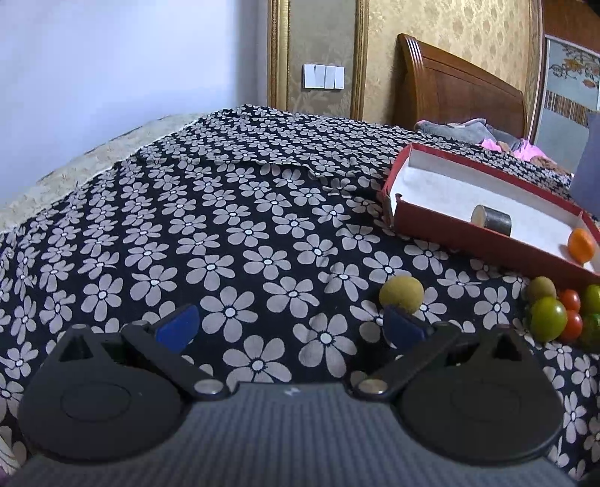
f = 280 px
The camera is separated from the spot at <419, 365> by 6.4 centimetres.
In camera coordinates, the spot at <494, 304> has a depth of 16.5 centimetres.
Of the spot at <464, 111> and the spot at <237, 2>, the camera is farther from the spot at <464, 111>.
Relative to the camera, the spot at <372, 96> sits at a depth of 106.8 centimetres.
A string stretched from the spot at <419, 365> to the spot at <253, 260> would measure 15.3 centimetres.
